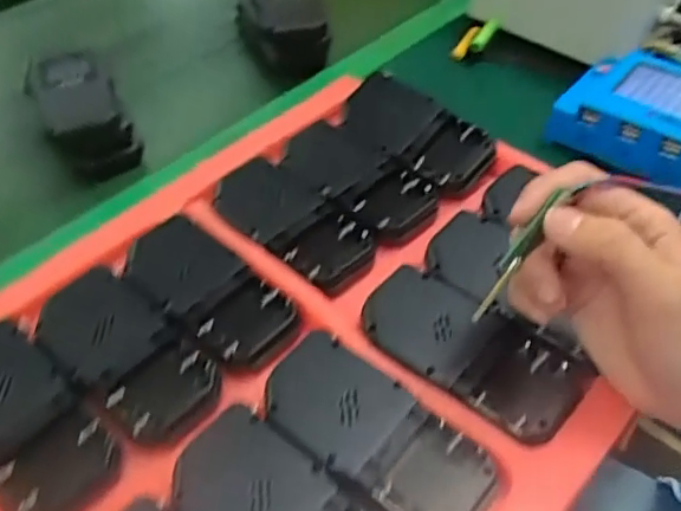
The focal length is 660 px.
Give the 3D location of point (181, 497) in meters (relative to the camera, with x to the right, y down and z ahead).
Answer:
(-0.071, 0.108, 0.292)

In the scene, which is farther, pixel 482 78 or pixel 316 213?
pixel 482 78

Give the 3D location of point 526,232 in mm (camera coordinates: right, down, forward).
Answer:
(80, -10, 292)

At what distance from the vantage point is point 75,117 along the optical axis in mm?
448

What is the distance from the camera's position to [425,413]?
1.065 ft

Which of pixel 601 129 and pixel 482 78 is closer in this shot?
pixel 601 129

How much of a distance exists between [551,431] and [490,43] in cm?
37.2

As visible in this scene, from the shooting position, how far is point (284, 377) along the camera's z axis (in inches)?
13.20

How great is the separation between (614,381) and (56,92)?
0.40m

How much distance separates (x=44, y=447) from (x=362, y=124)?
29.2cm

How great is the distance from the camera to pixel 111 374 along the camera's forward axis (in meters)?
0.34

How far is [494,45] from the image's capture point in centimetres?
57.9

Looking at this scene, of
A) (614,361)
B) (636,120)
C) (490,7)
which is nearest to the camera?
(614,361)

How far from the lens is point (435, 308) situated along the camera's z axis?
0.36 metres

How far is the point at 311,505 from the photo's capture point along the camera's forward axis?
289 mm

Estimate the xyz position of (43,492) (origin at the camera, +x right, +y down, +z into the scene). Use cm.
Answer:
(-13.8, 11.0, 30.1)

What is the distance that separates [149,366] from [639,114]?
1.211 feet

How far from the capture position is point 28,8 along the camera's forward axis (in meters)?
0.74

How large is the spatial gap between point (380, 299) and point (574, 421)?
0.375 feet

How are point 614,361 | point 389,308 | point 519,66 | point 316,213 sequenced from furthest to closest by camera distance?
point 519,66, point 316,213, point 389,308, point 614,361

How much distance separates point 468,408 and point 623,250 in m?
0.11

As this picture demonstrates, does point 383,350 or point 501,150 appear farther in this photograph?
point 501,150

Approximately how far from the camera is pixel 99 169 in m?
0.49
